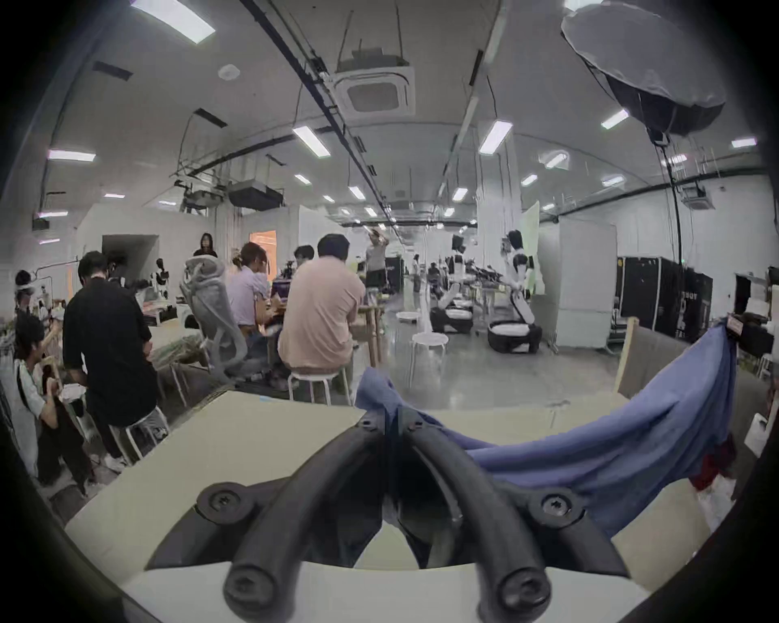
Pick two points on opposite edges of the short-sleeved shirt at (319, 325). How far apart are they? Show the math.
Actual size ≈ 63.5 cm
Opposite edges: (310, 368), (334, 257)
Size in pixels = sqrt((334 - 310)^2 + (368 - 257)^2) = 114 px
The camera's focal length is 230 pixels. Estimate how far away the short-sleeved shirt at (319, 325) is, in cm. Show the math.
Depth = focal length * actual size / size in pixels = 230 * 63.5 / 114 = 128.1 cm
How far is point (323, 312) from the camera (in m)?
1.141
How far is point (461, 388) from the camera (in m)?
1.988
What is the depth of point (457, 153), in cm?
492.6
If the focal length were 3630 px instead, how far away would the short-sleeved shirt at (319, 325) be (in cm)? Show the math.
Depth = focal length * actual size / size in pixels = 3630 * 63.5 / 114 = 2022.0 cm
